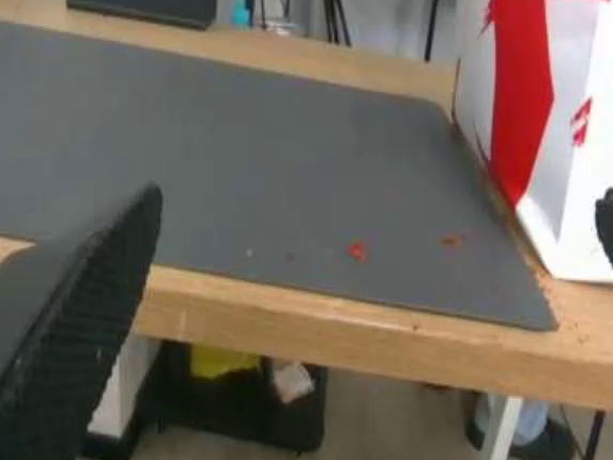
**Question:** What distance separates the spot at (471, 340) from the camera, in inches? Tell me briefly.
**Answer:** The spot at (471, 340) is at a depth of 9.8 in.

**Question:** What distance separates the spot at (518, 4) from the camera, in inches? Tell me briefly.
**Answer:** The spot at (518, 4) is at a depth of 12.7 in.

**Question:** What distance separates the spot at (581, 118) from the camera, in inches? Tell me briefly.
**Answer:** The spot at (581, 118) is at a depth of 11.4 in.

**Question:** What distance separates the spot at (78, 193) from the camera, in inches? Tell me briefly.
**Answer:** The spot at (78, 193) is at a depth of 12.4 in.

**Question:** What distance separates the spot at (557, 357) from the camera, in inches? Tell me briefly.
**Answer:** The spot at (557, 357) is at a depth of 9.8 in.

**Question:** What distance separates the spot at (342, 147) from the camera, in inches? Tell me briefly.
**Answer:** The spot at (342, 147) is at a depth of 17.8 in.

